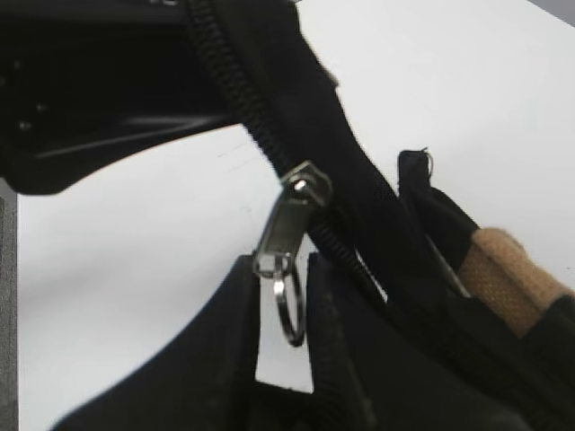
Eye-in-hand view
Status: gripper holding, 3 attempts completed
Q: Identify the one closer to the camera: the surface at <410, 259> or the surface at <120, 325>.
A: Pretty sure it's the surface at <410, 259>.
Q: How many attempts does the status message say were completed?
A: 3 attempts
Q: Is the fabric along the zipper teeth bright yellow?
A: No, it is black.
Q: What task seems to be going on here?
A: The gripper seems to be working on a zipper, perhaps to open or close it.
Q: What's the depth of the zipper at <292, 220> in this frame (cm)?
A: Estimated at 10.5 cm.
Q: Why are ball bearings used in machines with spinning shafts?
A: They reduce friction so the shaft can turn smoothly with less wear.
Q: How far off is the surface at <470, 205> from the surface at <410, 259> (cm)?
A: Close to 22.9 cm.
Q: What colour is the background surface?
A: White or pale grey
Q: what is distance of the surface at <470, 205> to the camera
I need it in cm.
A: Roughly 32.4 cm.
